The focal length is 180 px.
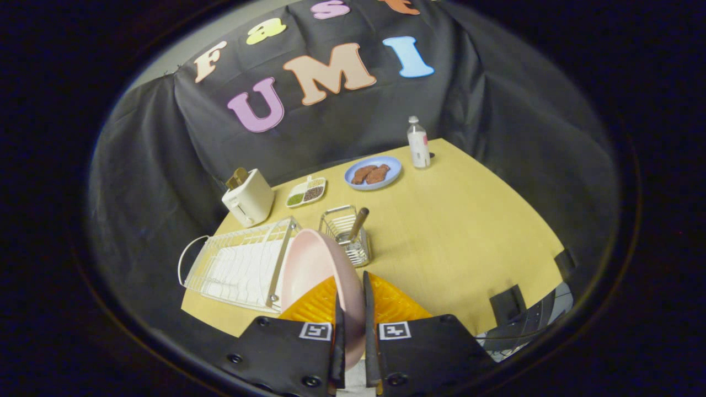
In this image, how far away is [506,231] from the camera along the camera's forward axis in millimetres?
281

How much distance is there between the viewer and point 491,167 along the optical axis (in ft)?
2.62

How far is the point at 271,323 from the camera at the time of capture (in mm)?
62

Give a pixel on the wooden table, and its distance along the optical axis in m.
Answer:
[469, 236], 0.311 m

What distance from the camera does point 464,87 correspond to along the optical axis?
21.48 inches

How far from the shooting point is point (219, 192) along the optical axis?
34.80 inches

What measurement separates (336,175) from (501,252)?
0.64 m

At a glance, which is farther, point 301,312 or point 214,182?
point 214,182

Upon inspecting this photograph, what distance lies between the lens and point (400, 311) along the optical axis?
8.4 centimetres

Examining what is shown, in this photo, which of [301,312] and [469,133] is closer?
[301,312]

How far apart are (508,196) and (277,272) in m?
0.57

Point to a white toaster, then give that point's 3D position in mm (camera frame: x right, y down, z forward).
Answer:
[249, 198], at (-374, -29, 543)

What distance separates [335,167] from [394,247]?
0.56m

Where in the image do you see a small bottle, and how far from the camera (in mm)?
(418, 142), 491 mm

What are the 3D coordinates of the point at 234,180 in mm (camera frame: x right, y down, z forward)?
(-469, -109, 563)

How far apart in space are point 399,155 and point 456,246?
1.657ft

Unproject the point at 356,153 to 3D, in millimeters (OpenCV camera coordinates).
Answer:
(-8, -306, 880)

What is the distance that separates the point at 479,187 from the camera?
406 millimetres

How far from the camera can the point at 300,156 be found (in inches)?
34.81

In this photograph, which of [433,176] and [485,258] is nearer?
[485,258]

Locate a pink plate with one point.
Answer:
[314,270]

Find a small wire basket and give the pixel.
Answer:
(343, 234)

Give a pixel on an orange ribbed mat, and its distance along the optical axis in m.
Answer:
(394,305), 0.091 m
